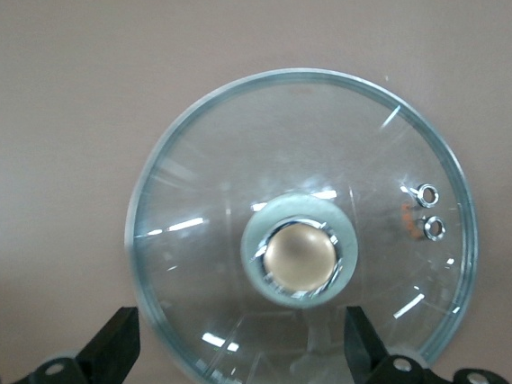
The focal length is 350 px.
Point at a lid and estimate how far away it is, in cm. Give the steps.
Position in the image: (199, 197)
Opposite edges: (125, 232), (477, 232)
Size in pixels = 477 - 125 = 352 px
True size: about 24.7 cm
Depth = focal length * true size / size in pixels = 350 * 24.7 / 352 = 24.6 cm
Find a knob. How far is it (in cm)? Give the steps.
Position in the image: (300, 255)
Opposite edges: (241, 250), (357, 250)
Size in pixels = 357 - 241 = 116 px
True size: about 7.4 cm
Depth = focal length * true size / size in pixels = 350 * 7.4 / 116 = 22.3 cm
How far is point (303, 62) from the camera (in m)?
0.24
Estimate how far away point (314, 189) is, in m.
0.24
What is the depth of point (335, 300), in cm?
24.2
